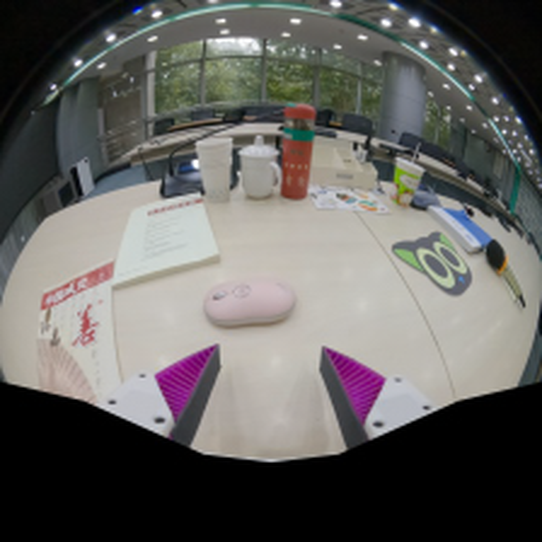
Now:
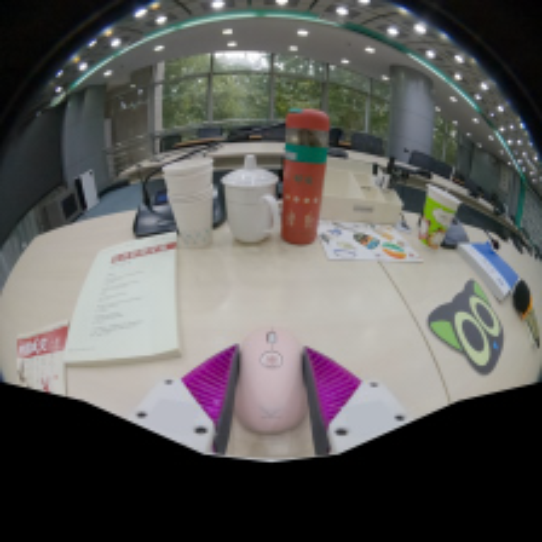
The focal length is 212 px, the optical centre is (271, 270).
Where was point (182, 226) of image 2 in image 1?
[208, 185]
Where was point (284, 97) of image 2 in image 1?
[275, 79]
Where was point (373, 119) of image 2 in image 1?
[366, 100]
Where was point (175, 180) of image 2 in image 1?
[205, 152]
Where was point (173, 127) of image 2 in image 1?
[163, 111]
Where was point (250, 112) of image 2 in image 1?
[241, 93]
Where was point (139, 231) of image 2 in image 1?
[166, 193]
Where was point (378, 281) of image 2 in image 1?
[353, 222]
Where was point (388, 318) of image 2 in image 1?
[360, 243]
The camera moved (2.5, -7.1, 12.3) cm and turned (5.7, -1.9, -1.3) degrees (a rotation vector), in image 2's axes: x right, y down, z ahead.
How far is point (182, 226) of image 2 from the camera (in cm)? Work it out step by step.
Same point in image 1: (208, 185)
Lens distortion: too large to triangulate
Depth by eye ~ 31.3 cm
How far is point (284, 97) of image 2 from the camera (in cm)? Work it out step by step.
Same point in image 1: (275, 79)
Lens distortion: too large to triangulate
Depth by eye ~ 365.9 cm
